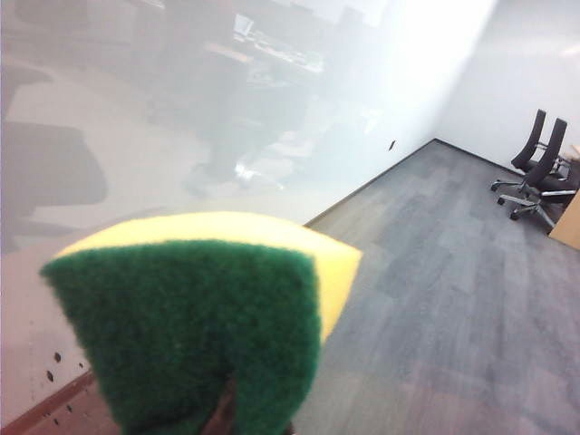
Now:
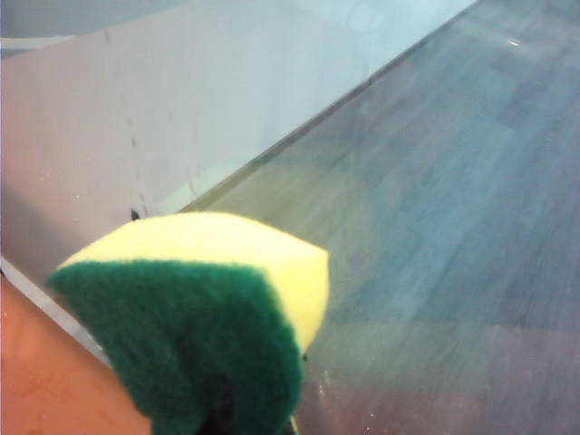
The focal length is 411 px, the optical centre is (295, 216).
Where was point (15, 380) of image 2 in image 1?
out of view
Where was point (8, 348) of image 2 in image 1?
out of view
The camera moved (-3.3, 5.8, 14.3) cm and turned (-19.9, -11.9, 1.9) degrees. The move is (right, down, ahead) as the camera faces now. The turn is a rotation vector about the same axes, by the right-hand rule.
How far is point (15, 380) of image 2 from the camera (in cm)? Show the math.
Same point in image 1: out of view, so can't triangulate
Depth ≈ 22.6 cm
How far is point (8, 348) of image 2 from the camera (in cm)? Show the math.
Same point in image 1: out of view, so can't triangulate
Depth ≈ 23.5 cm
